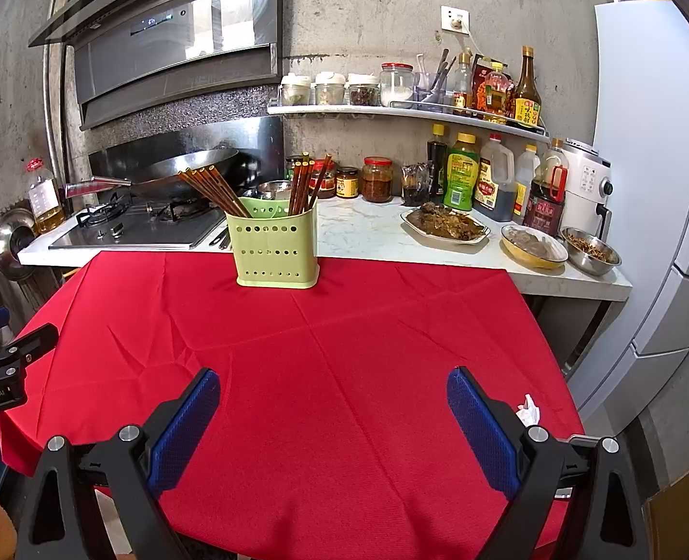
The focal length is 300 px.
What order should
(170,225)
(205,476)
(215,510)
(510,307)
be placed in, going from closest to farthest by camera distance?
(215,510) < (205,476) < (510,307) < (170,225)

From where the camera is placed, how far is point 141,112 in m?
0.791

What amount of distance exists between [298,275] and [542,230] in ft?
2.220

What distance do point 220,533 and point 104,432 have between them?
0.194 meters

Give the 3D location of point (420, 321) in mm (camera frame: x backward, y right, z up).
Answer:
(-433, 114, -62)

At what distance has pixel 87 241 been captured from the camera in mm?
657

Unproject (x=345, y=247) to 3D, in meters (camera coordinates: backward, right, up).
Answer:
(-0.632, 0.002, 0.070)

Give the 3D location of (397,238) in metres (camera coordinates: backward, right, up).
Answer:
(-0.672, 0.121, 0.095)

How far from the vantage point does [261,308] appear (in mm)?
450

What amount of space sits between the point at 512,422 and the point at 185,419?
0.101 meters

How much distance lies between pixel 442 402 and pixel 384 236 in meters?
0.440

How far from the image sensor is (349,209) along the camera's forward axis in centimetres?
82.4

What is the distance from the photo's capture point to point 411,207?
854mm

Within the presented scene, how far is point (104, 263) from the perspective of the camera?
1.819 ft

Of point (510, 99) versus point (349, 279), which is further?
point (510, 99)

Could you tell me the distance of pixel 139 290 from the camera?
0.474m

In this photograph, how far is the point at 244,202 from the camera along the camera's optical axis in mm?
488

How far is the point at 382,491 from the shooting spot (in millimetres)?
229

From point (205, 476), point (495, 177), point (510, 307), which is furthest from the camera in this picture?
point (495, 177)

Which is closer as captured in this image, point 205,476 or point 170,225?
point 205,476

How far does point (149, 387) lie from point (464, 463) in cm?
38.8

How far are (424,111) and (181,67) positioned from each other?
78.5cm

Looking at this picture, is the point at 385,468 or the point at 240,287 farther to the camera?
the point at 240,287
